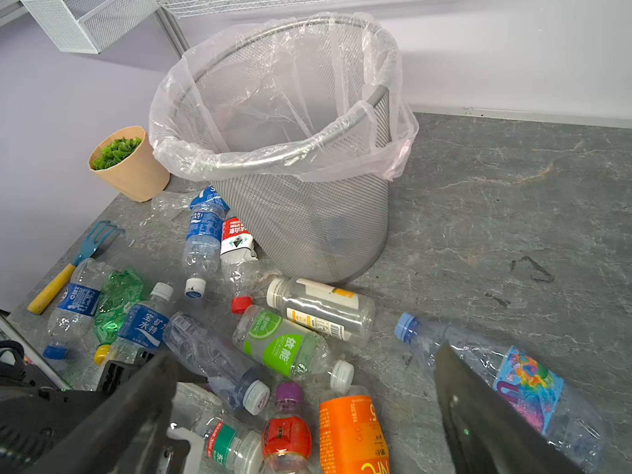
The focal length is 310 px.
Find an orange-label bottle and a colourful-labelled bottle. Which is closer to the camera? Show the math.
Orange-label bottle: pixel (352, 440), depth ~ 31.6 cm
Colourful-labelled bottle: pixel (277, 341), depth ~ 39.0 cm
Compare the depths: 31.6 < 39.0
Closer: orange-label bottle
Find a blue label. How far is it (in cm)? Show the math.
Location: (143, 326)
Endpoints: (126, 318), (162, 333)
Apparent size = sqrt((162 - 126)**2 + (333 - 318)**2) = 39 px
Physical size ~ 5.7 cm
Distance = focal length * physical size / apparent size = 310 * 5.7 / 39 = 45.3 cm
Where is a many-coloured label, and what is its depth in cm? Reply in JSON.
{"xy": [528, 385], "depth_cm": 30.3}
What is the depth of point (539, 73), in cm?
55.3
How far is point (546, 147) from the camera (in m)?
0.525
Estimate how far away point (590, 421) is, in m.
0.276
